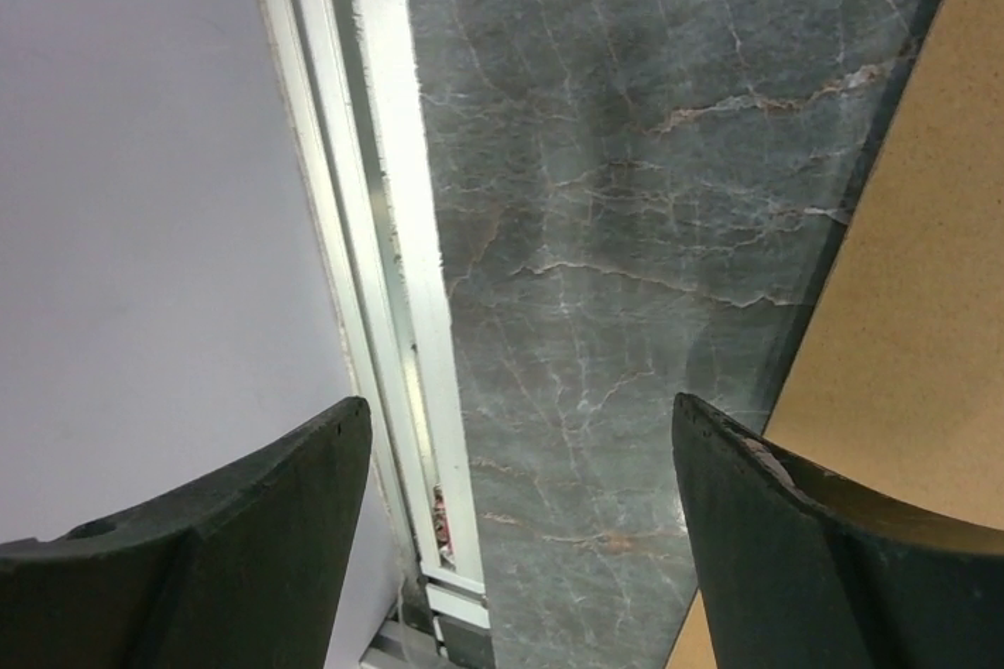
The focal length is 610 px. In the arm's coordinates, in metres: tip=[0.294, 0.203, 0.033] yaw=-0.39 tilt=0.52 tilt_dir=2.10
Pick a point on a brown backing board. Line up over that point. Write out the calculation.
Brown backing board: at (946, 400)
Spot straight below the gripper: (554, 357)
Error right in the picture ≈ 0.089 m
Error up in the picture ≈ 0.015 m (as if seen from straight overhead; perspective puts the point's pixel below the landing spot)
Picture right, in the arm's axes = (cos(yaw), sin(yaw)) = (cos(-0.39), sin(-0.39)) = (0.925, -0.380)
Picture up, in the arm's axes = (-sin(yaw), cos(yaw)) = (0.380, 0.925)
Move = error right × picture right + error up × picture up = 0.089 × (0.925, -0.380) + 0.015 × (0.380, 0.925) = (0.088, -0.020) m
New position = tip + move = (0.294, 0.203) + (0.088, -0.020) = (0.382, 0.183) m
Distance to move = √(0.088² + (-0.020)²) = 0.090 m
Already lined up (within 0.02 m)? 0.090 ≥ 0.02, so no
